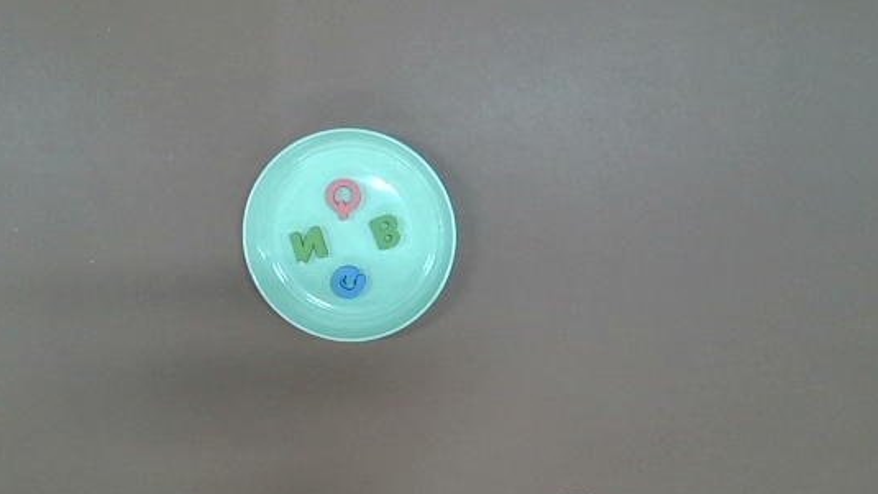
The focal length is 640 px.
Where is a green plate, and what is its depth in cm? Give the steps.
Location: (348, 214)
Edge pixels: (243, 234), (455, 234)
Span in the image = 455 - 243 = 212 px
Physical span: about 19.7 cm
Depth = focal length * physical span / span in the image = 640 * 19.7 / 212 = 59.5 cm
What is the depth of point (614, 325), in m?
0.620
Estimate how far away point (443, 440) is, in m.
0.642
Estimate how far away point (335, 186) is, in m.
0.602
